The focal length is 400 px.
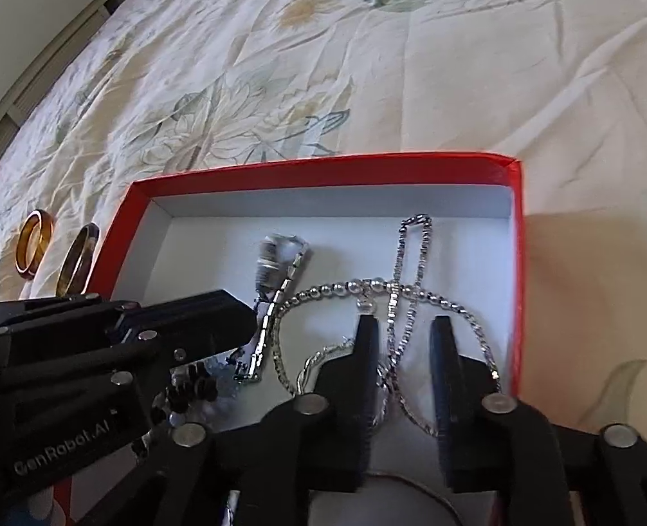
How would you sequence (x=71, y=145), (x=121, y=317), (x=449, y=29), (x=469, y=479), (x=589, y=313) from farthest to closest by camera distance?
(x=71, y=145), (x=449, y=29), (x=121, y=317), (x=589, y=313), (x=469, y=479)

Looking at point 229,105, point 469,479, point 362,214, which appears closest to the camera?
point 469,479

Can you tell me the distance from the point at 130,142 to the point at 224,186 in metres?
0.21

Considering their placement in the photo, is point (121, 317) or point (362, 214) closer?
point (121, 317)

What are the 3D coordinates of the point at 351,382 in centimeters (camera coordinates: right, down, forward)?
(0.6, 2.8, 9.1)

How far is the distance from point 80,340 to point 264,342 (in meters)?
0.08

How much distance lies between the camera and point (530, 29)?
186mm

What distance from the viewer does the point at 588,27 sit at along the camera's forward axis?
0.547 ft

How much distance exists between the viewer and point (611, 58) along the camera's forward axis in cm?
14.7

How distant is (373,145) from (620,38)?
159 mm

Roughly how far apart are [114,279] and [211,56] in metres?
0.27

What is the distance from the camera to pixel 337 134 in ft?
0.67

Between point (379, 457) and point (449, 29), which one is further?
point (449, 29)

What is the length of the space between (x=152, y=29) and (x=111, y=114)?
32.6cm

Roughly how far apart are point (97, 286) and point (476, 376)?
19.3cm

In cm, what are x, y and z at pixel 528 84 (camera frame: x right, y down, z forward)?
(10.0, -8.9, 16.4)

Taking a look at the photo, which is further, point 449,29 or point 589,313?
point 449,29

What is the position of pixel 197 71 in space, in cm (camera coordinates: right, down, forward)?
(-13.6, -18.8, 35.8)

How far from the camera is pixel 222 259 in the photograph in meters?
0.20

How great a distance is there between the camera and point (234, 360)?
0.17 meters

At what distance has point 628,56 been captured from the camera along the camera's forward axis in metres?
0.14

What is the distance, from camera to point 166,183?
19.7 centimetres

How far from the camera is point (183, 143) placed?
11.15 inches
